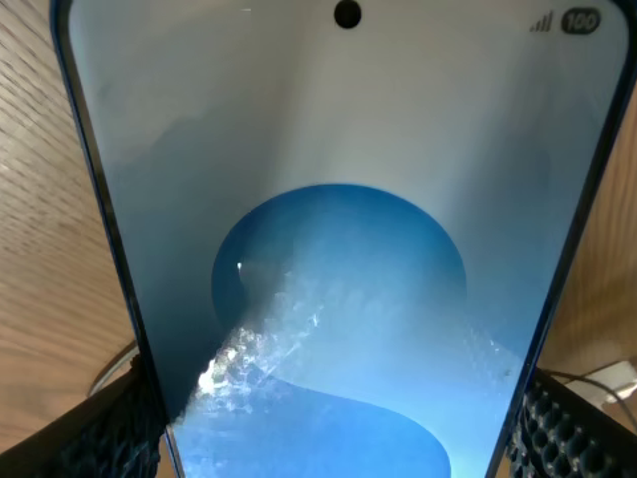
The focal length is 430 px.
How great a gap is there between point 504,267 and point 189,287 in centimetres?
5.4

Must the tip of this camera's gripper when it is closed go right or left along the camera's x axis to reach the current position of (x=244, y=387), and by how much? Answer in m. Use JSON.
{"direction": "left", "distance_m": 0.018}

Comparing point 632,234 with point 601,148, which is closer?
point 601,148

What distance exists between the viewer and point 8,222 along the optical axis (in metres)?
0.152

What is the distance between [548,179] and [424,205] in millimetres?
19

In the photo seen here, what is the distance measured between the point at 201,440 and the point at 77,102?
2.73 inches

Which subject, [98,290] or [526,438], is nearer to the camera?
[526,438]

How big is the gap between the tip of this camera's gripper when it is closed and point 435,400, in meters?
0.022

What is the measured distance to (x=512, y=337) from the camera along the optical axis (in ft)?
0.255

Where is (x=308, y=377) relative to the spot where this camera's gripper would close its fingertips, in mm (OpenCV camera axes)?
(-5, -7, -12)

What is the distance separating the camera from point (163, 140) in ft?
0.213

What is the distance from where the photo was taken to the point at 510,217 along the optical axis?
0.068m

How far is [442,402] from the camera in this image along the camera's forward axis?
0.085 m

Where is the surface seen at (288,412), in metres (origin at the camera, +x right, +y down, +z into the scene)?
(-0.006, 0.035, 0.088)

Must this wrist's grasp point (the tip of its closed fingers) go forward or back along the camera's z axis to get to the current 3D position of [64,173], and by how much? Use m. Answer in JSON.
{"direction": "forward", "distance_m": 0.047}

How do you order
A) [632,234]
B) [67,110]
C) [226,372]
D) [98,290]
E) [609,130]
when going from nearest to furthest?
[609,130] → [226,372] → [67,110] → [98,290] → [632,234]

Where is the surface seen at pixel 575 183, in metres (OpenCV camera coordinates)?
(0.040, -0.009, 0.065)

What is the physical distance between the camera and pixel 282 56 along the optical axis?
5.8 cm

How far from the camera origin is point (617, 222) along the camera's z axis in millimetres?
242

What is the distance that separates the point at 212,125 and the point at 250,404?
5.5 cm

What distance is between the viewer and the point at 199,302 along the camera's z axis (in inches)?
3.03

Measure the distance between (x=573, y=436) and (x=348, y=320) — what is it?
0.043 m

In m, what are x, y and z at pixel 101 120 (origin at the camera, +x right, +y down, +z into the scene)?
(-0.031, -0.017, 0.064)

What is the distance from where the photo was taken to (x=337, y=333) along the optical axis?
0.078m

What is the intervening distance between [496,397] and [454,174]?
0.048 metres

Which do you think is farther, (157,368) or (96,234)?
(96,234)

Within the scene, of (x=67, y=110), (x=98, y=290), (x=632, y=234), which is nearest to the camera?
(x=67, y=110)
